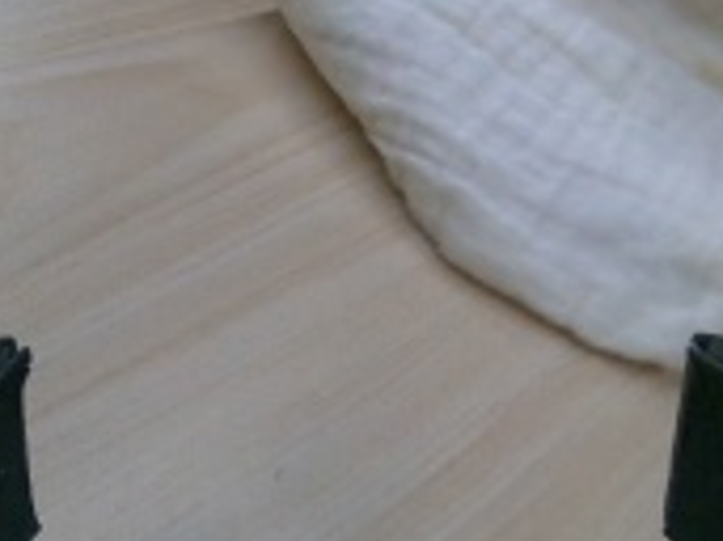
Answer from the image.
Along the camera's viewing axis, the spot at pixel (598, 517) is 6.8 inches out.
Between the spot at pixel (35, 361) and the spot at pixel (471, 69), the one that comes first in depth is the spot at pixel (35, 361).
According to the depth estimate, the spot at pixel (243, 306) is 7.0 inches from the camera.
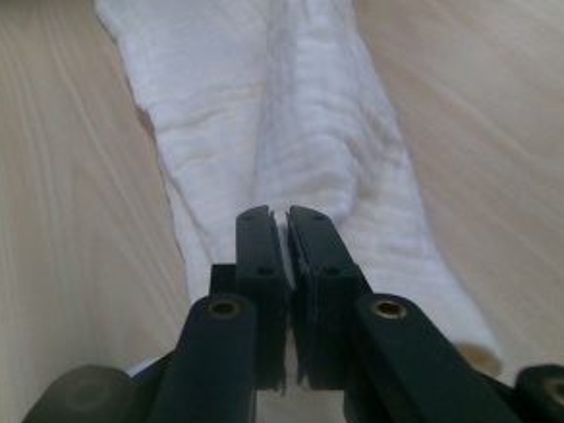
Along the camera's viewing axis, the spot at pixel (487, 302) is 5.4 inches out.
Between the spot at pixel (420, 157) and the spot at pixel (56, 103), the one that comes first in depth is the spot at pixel (420, 157).
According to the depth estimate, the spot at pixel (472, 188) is 6.3 inches from the camera.
